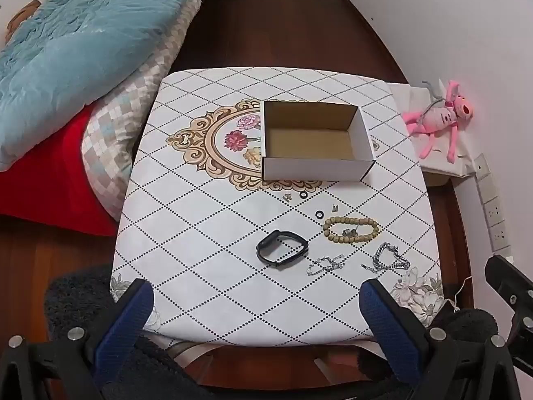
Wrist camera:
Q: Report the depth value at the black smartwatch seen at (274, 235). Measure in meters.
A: Approx. 0.375 m.
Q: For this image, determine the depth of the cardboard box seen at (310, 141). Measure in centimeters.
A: Approx. 45.1 cm.
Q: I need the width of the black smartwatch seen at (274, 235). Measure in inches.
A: Approx. 2.8 in.
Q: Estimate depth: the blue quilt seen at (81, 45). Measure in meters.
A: Approx. 0.373 m.
